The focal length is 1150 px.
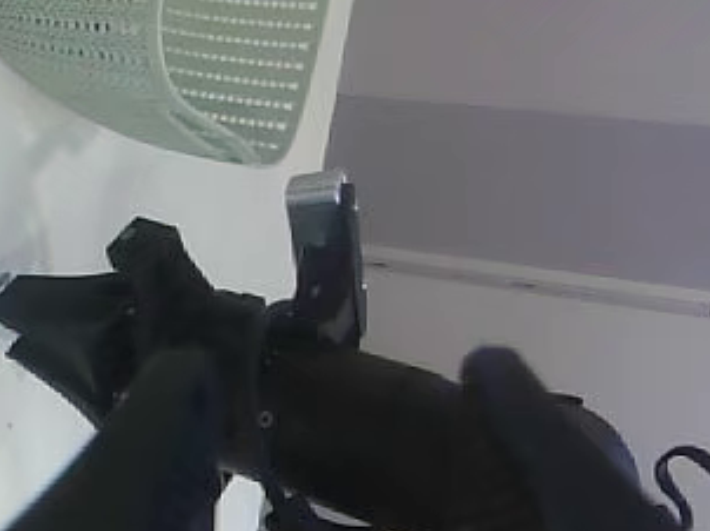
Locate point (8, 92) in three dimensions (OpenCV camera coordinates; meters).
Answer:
(-0.150, -0.074, 0.492)

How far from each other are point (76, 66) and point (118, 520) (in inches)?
15.24

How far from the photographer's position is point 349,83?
1938 millimetres

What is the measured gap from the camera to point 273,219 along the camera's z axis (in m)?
0.772

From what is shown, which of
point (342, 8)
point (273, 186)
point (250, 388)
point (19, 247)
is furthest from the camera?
point (342, 8)

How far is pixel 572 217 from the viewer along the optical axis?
1654 millimetres

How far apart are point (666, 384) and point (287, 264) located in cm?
82.7

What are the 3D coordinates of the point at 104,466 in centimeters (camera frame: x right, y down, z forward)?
(-2.0, 1.6, 9.4)

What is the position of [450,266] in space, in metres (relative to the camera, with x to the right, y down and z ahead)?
(0.130, 0.001, 1.601)

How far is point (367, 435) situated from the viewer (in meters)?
0.358

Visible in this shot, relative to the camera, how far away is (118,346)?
41.3cm

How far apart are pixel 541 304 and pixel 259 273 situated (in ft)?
2.785

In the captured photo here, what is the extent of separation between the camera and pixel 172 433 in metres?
0.099

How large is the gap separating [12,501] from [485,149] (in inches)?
52.77

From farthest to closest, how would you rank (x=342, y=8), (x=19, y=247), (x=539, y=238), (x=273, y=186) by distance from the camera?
(x=539, y=238) → (x=342, y=8) → (x=273, y=186) → (x=19, y=247)

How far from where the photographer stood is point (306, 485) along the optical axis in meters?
0.369

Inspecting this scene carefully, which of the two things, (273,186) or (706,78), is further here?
(706,78)

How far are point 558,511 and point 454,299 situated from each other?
4.920 feet

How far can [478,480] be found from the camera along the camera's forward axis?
0.359ft

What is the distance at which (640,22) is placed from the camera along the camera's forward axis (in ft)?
5.920

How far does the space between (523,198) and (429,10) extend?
1.371ft

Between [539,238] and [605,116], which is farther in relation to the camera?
[605,116]

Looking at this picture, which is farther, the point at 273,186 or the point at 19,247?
the point at 273,186
